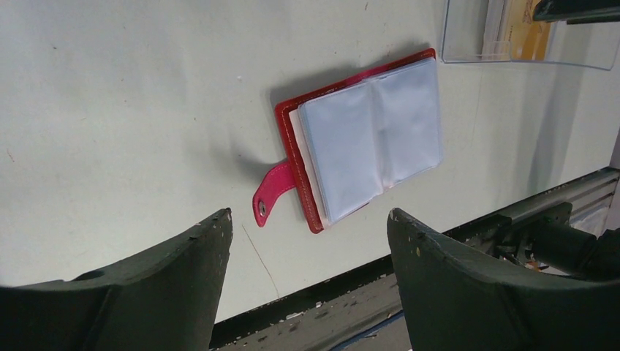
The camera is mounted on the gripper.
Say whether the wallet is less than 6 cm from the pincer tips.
No.
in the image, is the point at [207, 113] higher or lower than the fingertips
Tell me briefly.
In the image, the point at [207, 113] appears higher than the fingertips.
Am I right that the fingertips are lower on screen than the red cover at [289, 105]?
Yes.
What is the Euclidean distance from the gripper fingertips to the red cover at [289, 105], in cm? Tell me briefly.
Distance from the fingertips to the red cover: 8.9 cm.
